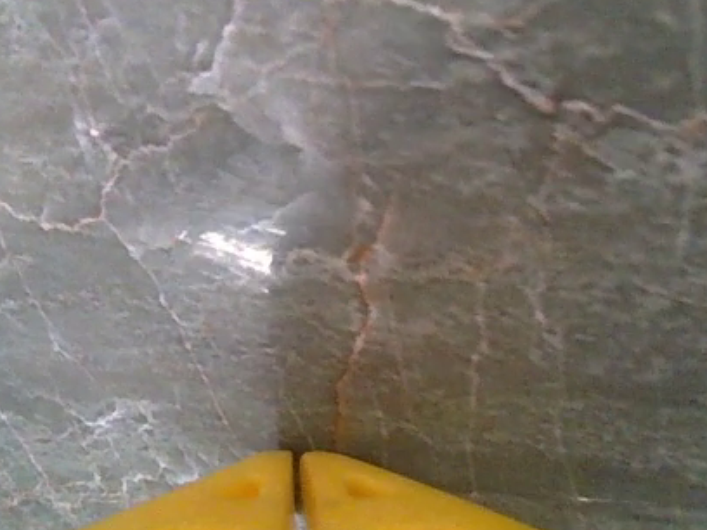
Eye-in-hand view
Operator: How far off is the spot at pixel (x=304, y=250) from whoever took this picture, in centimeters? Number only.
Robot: 7.2
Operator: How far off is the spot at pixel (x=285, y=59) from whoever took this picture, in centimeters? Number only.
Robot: 6.2
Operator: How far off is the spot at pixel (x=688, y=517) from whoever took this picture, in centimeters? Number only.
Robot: 7.5
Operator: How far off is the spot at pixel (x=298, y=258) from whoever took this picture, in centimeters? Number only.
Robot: 7.3
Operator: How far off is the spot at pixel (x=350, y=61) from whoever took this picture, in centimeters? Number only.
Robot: 6.0
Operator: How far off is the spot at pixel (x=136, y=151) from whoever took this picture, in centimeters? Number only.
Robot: 7.2
